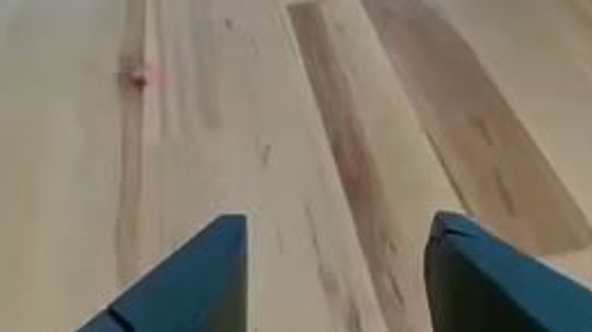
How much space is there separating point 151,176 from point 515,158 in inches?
6.35

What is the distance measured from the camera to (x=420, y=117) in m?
0.35

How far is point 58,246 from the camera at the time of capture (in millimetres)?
312

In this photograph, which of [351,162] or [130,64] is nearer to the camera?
[351,162]

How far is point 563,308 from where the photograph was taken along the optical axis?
0.08 metres

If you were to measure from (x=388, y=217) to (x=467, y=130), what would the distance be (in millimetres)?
66

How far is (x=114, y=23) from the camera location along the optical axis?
458mm

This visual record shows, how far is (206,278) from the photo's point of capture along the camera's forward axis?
83 mm

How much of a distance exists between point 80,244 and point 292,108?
0.12m

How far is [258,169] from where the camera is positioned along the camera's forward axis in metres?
0.34

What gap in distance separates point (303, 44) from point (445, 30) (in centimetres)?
7.8

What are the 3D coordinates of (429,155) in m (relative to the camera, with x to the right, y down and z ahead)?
(0.058, -0.005, 0.330)

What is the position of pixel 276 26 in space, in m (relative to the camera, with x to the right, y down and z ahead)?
(-0.012, -0.082, 0.433)

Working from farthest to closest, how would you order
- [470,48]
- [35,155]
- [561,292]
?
[470,48] > [35,155] > [561,292]

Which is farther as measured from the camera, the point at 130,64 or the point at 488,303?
the point at 130,64

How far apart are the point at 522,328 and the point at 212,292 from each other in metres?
0.03

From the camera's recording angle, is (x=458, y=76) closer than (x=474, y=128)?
No

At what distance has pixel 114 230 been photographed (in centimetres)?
31.6

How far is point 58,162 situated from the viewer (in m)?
0.36

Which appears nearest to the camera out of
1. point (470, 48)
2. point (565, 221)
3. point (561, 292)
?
point (561, 292)

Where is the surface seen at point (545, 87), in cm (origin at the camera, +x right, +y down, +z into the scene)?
(11.9, -3.8, 35.9)

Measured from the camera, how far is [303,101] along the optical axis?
373 millimetres
